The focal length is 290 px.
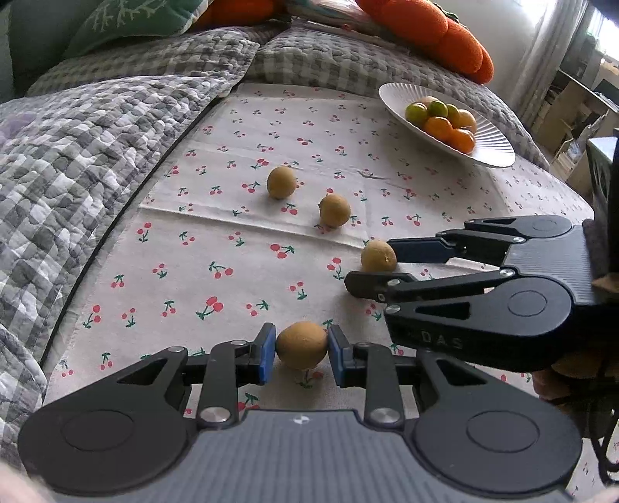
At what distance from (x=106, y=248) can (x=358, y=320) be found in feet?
0.653

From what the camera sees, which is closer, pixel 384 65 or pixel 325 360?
pixel 325 360

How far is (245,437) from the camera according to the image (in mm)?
53

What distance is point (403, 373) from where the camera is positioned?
9.0 cm

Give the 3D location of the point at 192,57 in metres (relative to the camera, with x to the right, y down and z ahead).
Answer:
(-0.161, -0.307, 0.324)

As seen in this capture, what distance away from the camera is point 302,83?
0.386m

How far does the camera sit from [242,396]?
149 millimetres

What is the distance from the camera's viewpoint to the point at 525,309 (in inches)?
3.37

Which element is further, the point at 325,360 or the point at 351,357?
the point at 325,360

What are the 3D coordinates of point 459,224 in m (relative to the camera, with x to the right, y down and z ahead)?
(0.160, -0.040, 0.258)

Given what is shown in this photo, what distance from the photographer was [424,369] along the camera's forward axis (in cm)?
8.1

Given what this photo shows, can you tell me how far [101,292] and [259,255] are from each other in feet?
0.399

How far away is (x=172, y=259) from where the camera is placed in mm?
195

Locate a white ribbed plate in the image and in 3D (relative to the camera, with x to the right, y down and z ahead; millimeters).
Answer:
(491, 146), at (278, -172, 325)

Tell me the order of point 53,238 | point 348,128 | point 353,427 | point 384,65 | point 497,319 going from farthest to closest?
1. point 384,65
2. point 348,128
3. point 53,238
4. point 497,319
5. point 353,427

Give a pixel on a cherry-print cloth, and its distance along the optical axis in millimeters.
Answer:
[216, 247], 206 millimeters

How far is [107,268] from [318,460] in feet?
0.669

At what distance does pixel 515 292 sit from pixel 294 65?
0.425 m

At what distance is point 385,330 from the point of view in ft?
0.608
